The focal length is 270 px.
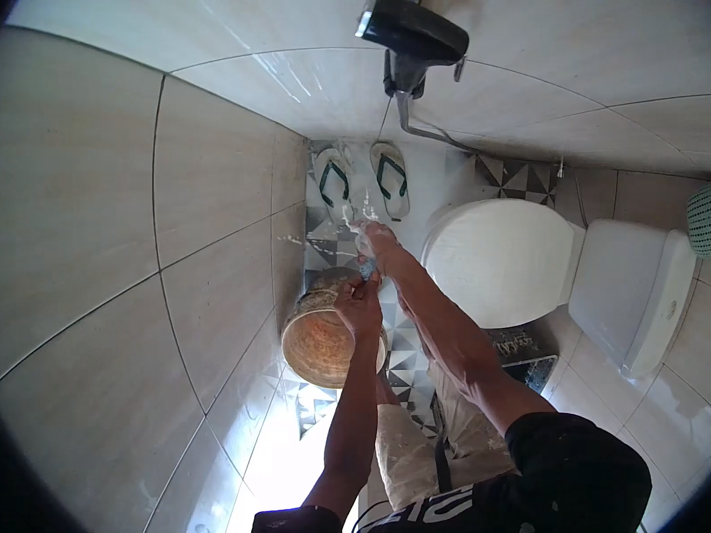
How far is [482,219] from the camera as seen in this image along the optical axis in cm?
56.5

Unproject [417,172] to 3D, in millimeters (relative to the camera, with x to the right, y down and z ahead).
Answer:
(224, -336, 921)

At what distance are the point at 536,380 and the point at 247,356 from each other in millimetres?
1154

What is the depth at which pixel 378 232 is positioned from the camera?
1.545 feet

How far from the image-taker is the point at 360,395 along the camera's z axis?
1.349ft

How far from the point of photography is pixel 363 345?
17.25 inches

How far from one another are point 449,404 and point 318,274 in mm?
686

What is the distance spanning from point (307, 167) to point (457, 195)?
0.57 m

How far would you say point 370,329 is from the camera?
44.4 centimetres

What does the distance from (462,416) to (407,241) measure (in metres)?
0.69

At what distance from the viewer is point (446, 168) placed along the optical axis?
912 mm

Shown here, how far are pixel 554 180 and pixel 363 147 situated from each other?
0.83m

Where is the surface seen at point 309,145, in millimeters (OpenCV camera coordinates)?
(-173, -431, 909)

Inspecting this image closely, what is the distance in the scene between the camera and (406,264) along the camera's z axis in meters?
0.45

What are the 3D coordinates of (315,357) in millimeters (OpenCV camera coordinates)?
(-140, 317, 905)

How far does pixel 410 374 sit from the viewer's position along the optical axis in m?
1.23

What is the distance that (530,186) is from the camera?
0.89 meters

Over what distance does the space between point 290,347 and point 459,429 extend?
1.841ft
